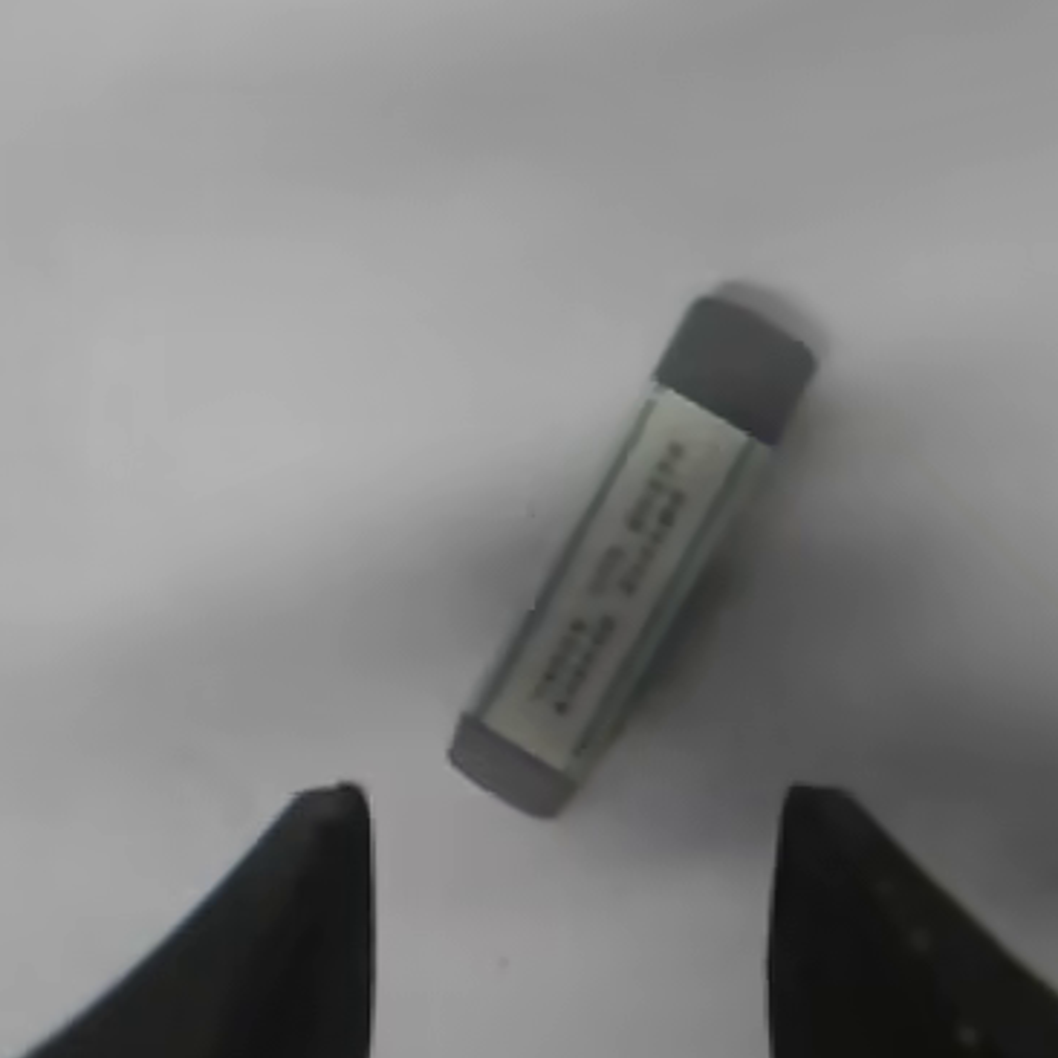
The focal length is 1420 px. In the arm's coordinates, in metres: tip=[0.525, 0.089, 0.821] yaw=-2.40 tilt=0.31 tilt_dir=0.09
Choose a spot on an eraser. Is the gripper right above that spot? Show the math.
Eraser: at (634, 550)
Spot straight below the gripper: (663, 742)
Offset right in the picture ≈ -0.001 m
Offset up in the picture ≈ 0.025 m
Picture right, in the arm's axes = (cos(yaw), sin(yaw)) = (cos(-2.40), sin(-2.40)) = (-0.737, -0.675)
Picture up, in the arm's axes = (-sin(yaw), cos(yaw)) = (0.675, -0.737)
Move = offset right × picture right + offset up × picture up = -0.001 × (-0.737, -0.675) + 0.025 × (0.675, -0.737) = (0.018, -0.018) m
Target = tip + move = (0.525, 0.089) + (0.018, -0.018) = (0.543, 0.071) m
Distance to move = √(0.018² + (-0.018)²) = 0.025 m
Lined up (within 0.02 m)? 0.025 ≥ 0.02, so no
